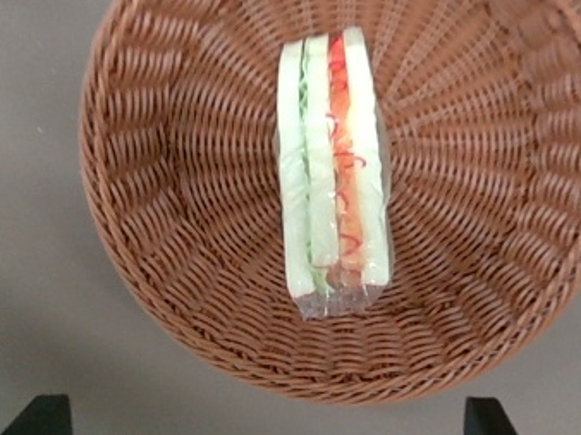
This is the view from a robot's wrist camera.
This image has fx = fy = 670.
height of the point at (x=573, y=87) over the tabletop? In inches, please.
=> roughly 1.7 in
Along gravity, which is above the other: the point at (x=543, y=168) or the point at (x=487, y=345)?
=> the point at (x=487, y=345)
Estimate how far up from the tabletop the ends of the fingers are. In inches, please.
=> roughly 10.3 in
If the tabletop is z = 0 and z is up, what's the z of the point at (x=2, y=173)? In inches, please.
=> roughly 0.0 in
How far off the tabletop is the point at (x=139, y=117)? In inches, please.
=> roughly 1.2 in
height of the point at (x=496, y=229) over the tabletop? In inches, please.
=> roughly 0.6 in
